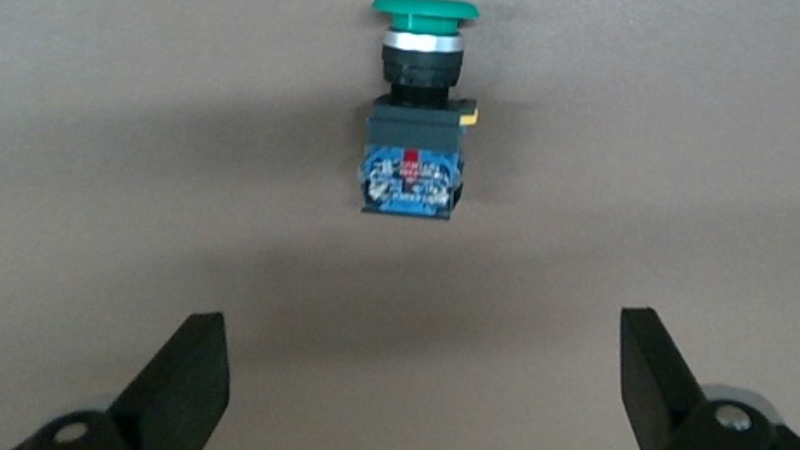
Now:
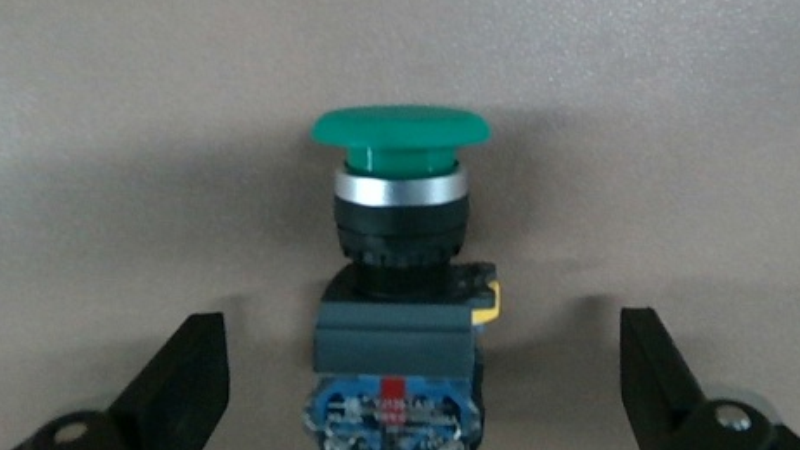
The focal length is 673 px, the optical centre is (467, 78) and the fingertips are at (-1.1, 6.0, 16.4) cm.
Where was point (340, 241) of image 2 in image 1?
[384, 73]
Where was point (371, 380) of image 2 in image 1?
[399, 151]
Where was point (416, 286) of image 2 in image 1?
[428, 102]
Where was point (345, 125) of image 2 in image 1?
[394, 1]
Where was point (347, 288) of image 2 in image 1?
[387, 100]
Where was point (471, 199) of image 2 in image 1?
[464, 57]
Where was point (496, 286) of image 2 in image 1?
[476, 107]
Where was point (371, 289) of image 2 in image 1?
[402, 101]
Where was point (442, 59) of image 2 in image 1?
out of view
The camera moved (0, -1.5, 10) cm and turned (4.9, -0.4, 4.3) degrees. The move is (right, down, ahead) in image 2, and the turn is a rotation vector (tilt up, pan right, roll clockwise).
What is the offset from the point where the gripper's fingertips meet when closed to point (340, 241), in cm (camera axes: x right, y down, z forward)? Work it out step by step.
Match in image 1: (384, 73)
Lens distortion: small
With the camera's turn undone = (384, 73) rotated by (-4.9, 0.4, -4.3) degrees = (391, 137)
Disparity in y = 137 - 241 = -104 px
Pixels from centre = 137 - 78 = 59 px
Depth = (focal length · move down - pixels from centre · move ahead) / disparity = (673 · (-1.5) - 59 · 10) / (-104) = (-1009.5 - 590) / (-104) = -1599.5 / (-104) = 15.4 cm
Right of the camera = (x - centre x) · depth / focal length = (340 - 467) · 15.4 / 673 = -2.9 cm
Down from the camera = (y - centre y) · depth / focal length = (241 - 78) · 15.4 / 673 = 3.7 cm
From the fingertips = (right, down, depth) - fingertips = (-2.9, 3.7, 15.4) - (-1.1, 6.0, 16.4) = (-1.8, -2.3, -1.0) cm
Would closing now pinch that exact spot? no
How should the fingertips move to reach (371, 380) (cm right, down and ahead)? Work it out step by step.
Match in image 1: (399, 151)
Lens distortion: small
With the camera's turn undone = (399, 151) rotated by (-4.9, 0.4, -4.3) degrees = (411, 215)
Disparity in y = 215 - 380 = -165 px
Pixels from centre = 215 - 78 = 137 px
Depth = (focal length · move down - pixels from centre · move ahead) / disparity = (673 · (-1.5) - 137 · 10) / (-165) = (-1009.5 - 1370) / (-165) = -2379.5 / (-165) = 14.4 cm
Right of the camera = (x - centre x) · depth / focal length = (371 - 467) · 14.4 / 673 = -2.1 cm
Down from the camera = (y - centre y) · depth / focal length = (380 - 78) · 14.4 / 673 = 6.5 cm
From the fingertips = (right, down, depth) - fingertips = (-2.1, 6.5, 14.4) - (-1.1, 6.0, 16.4) = (-1.0, 0.5, -2.0) cm
Would closing now pinch that exact spot? yes
